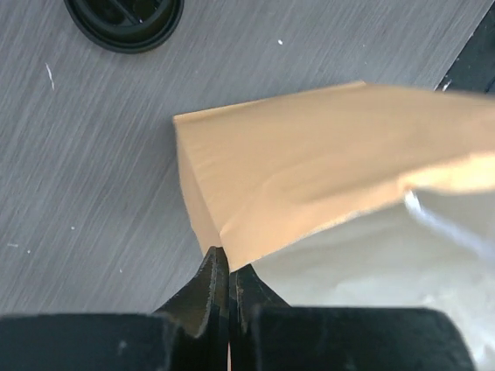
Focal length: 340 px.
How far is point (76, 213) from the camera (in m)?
0.380
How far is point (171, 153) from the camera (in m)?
0.380
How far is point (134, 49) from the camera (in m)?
0.265
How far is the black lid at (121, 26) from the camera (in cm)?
25.2
